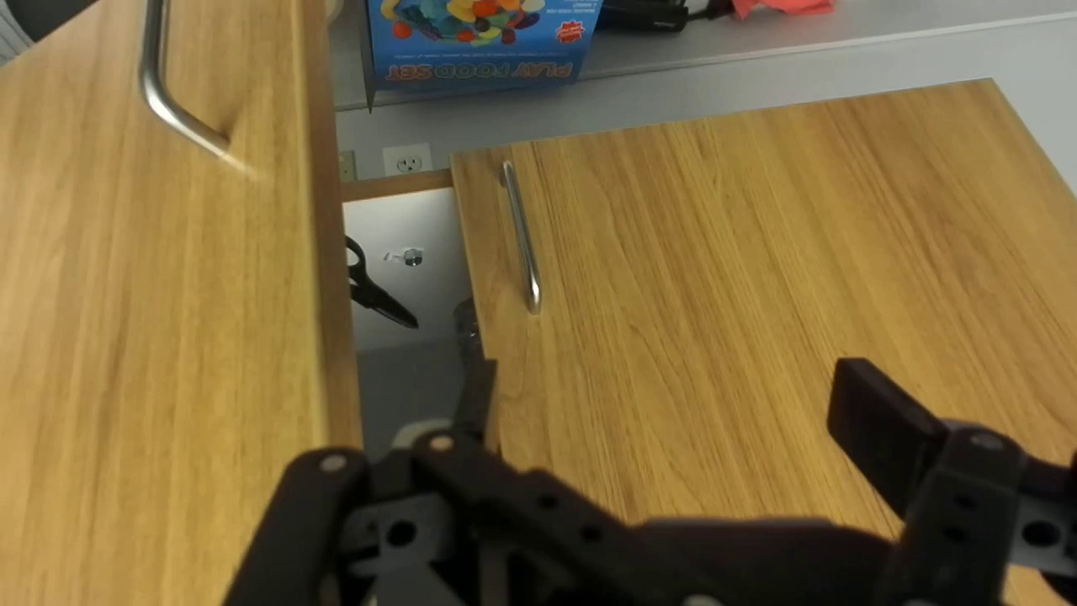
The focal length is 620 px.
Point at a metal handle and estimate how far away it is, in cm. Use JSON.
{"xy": [533, 287], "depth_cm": 37.8}
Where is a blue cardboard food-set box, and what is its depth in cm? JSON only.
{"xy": [450, 45], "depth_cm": 76.4}
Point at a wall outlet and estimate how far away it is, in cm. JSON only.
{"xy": [405, 158], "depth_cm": 87.8}
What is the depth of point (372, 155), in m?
0.876
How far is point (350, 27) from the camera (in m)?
0.882
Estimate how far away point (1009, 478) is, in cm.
10.3
